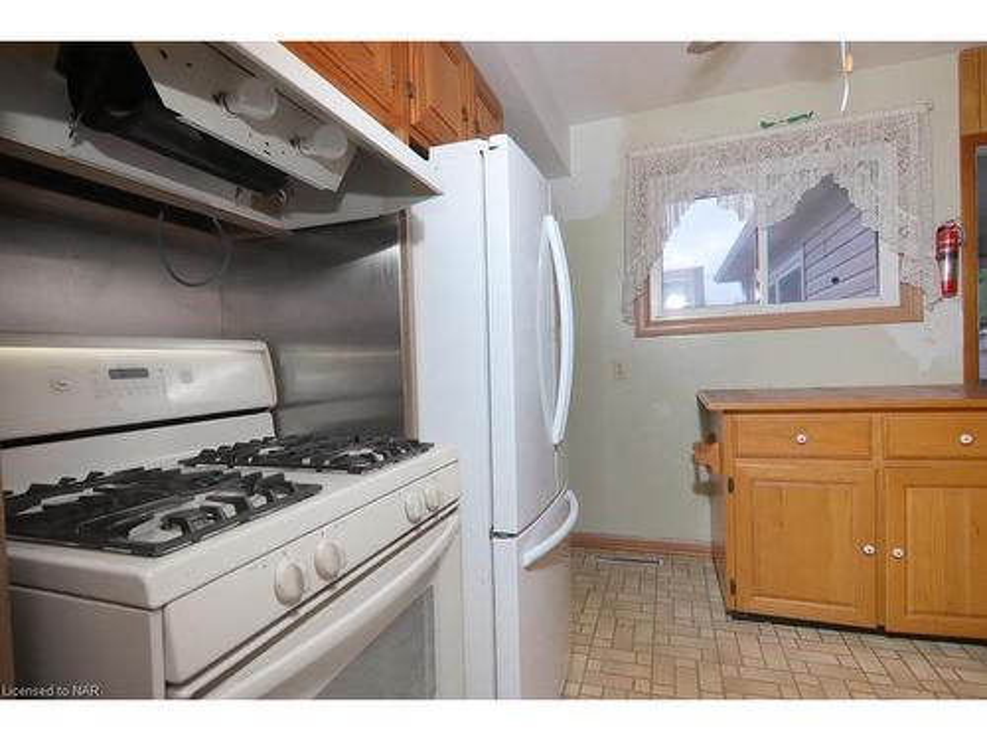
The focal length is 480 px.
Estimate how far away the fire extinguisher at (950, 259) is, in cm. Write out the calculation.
Edge pixels: (949, 220), (949, 298)
Actual size: about 34.1 cm
Apparent size = 298 - 220 = 78 px
Depth = focal length * actual size / apparent size = 480 * 34.1 / 78 = 209.8 cm
